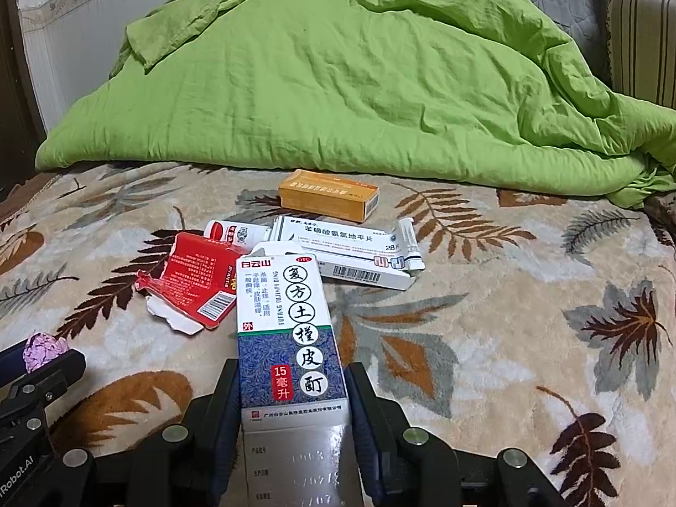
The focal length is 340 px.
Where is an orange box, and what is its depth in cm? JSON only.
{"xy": [317, 193], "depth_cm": 34.4}
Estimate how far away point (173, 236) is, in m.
0.34
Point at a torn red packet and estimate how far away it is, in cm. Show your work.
Pixel: (197, 283)
Edges: (175, 307), (212, 240)
Size in pixels = sqrt((212 - 175)**2 + (307 - 240)**2) = 77 px
Actual size ~ 6.2 cm
Depth = focal length * actual size / size in pixels = 340 * 6.2 / 77 = 27.4 cm
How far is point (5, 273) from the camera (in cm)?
31.8
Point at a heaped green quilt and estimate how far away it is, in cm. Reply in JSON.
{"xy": [403, 61], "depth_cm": 43.0}
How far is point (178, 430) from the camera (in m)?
0.08
